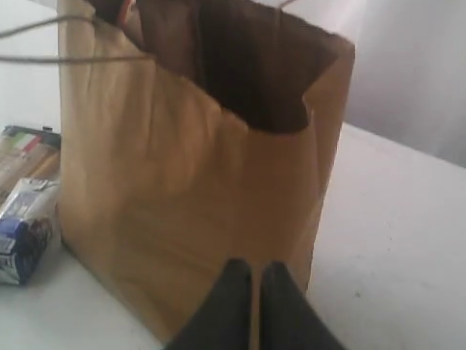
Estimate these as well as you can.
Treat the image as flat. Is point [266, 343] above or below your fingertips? Below
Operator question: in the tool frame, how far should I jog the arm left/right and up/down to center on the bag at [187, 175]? Left 3.9 centimeters; down 2.9 centimeters
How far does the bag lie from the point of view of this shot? 27.7 centimeters
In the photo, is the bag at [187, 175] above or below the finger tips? Above
